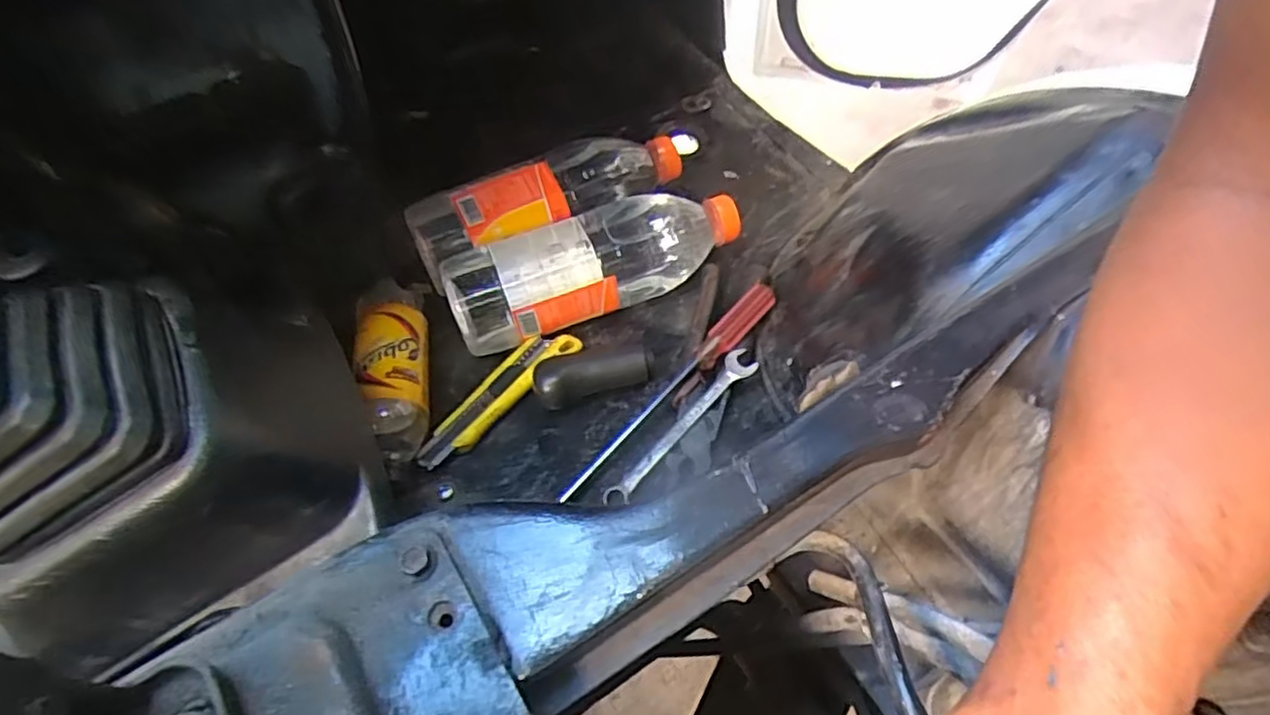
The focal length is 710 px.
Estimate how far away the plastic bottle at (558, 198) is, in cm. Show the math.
Edge pixels: (421, 262), (671, 136)
True size parallel to the image plane ≈ 25.2 cm
Size in the image = √((671 − 421)² + (262 − 136)²) = 280 px
Depth = focal length × true size ÷ size in the image = 710 × 25.2 ÷ 280 = 63.9 cm
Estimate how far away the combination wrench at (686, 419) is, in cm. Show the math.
Edge pixels: (752, 351), (603, 503)
True size parallel to the image plane ≈ 15.5 cm
Size in the image = √((752 − 603)² + (503 − 351)²) = 213 px
Depth = focal length × true size ÷ size in the image = 710 × 15.5 ÷ 213 = 51.7 cm
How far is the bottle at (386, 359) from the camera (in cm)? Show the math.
Edge pixels: (391, 279), (391, 461)
True size parallel to the image plane ≈ 14.4 cm
Size in the image = 461 − 279 = 182 px
Depth = focal length × true size ÷ size in the image = 710 × 14.4 ÷ 182 = 56.2 cm
